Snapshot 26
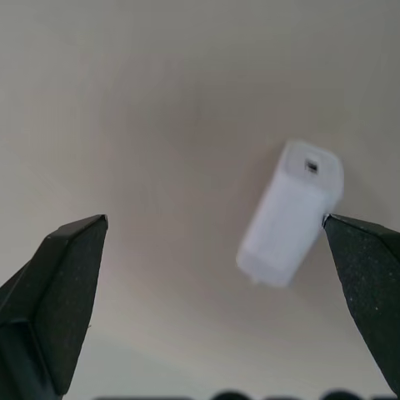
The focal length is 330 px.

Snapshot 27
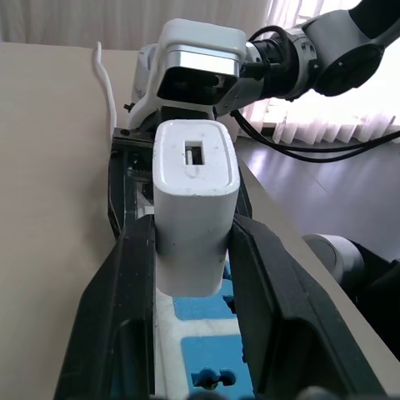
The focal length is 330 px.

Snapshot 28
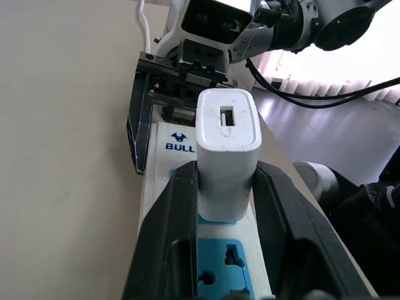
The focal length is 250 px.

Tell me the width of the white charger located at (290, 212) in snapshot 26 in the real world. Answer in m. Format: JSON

{"answer_m": 0.023}

